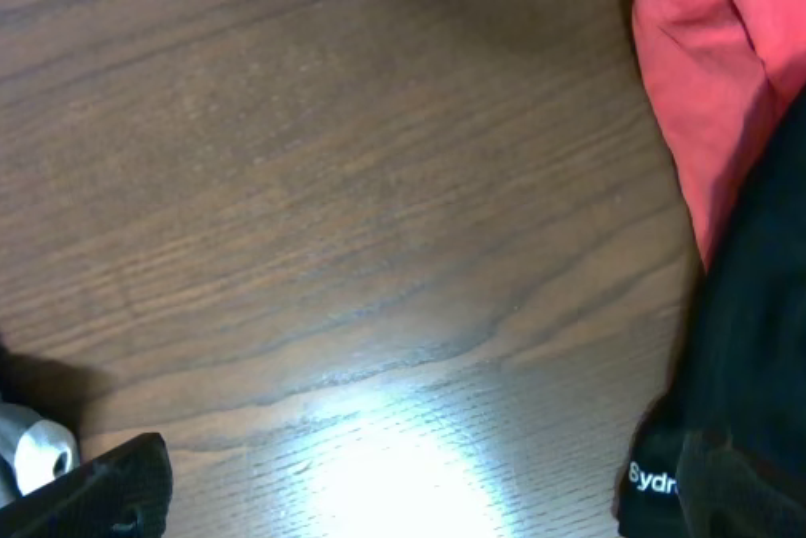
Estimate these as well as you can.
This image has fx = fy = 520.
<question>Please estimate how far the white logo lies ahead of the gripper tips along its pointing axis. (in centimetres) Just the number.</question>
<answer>11.9</answer>
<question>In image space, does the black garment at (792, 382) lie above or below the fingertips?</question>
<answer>above</answer>
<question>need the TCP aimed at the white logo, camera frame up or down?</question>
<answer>down</answer>
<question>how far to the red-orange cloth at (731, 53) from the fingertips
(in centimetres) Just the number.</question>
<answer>23.5</answer>
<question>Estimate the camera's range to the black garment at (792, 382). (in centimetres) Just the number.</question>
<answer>24.0</answer>
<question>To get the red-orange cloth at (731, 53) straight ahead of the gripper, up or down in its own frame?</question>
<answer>up</answer>
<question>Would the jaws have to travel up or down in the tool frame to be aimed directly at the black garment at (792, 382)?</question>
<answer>down</answer>
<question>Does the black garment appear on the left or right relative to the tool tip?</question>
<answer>right</answer>
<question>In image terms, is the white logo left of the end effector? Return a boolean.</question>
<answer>false</answer>
